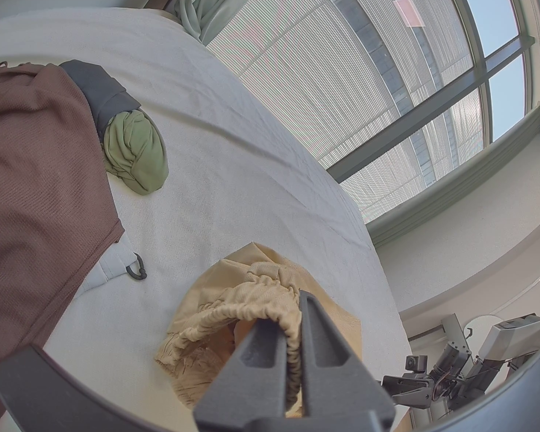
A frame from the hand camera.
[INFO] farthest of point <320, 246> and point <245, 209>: Point <320, 246>
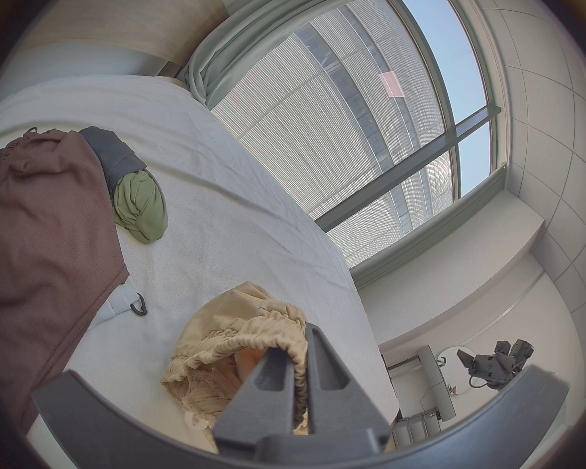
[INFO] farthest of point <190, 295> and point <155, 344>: Point <190, 295>
